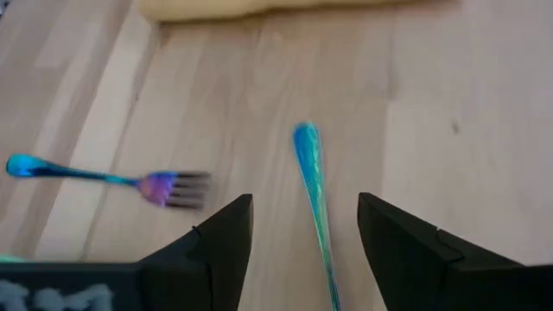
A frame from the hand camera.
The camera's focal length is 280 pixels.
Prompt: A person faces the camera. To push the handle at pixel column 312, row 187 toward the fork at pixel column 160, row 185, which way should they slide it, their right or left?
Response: Right

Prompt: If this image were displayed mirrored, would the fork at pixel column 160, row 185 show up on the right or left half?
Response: Right

